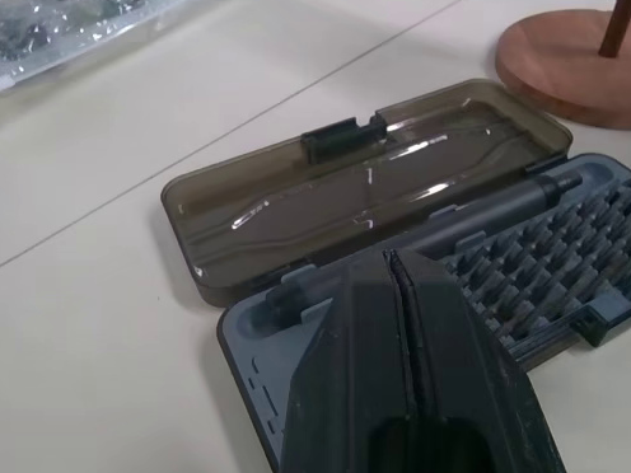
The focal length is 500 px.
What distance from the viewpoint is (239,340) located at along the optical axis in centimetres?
18.6

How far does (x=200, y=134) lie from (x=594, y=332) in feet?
0.78

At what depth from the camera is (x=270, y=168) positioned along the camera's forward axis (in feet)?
0.89

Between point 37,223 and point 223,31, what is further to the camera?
point 223,31

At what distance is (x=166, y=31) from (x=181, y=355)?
0.31 meters

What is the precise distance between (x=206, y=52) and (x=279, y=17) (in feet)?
0.25

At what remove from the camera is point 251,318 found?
191 millimetres

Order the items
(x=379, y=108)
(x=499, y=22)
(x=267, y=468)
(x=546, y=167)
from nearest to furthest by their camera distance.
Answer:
(x=267, y=468) < (x=546, y=167) < (x=379, y=108) < (x=499, y=22)

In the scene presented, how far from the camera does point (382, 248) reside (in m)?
0.21

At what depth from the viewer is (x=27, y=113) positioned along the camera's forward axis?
34.9cm

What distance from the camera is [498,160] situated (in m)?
0.26

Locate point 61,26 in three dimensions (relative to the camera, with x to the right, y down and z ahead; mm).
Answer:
(-176, -147, 354)

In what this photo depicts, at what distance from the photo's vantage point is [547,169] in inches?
9.67

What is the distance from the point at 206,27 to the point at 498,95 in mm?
251

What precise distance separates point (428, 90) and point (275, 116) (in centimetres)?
10.0

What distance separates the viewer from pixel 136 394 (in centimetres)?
19.4

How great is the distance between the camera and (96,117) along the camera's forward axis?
0.34 metres

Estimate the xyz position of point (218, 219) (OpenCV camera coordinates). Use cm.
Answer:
(-4.7, -0.8, 24.9)

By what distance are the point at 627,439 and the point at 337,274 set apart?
0.378ft

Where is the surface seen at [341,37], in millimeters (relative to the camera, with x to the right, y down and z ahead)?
(20, -153, 384)

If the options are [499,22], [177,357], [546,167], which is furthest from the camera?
[499,22]

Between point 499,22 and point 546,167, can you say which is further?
point 499,22

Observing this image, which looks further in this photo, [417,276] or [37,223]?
[37,223]
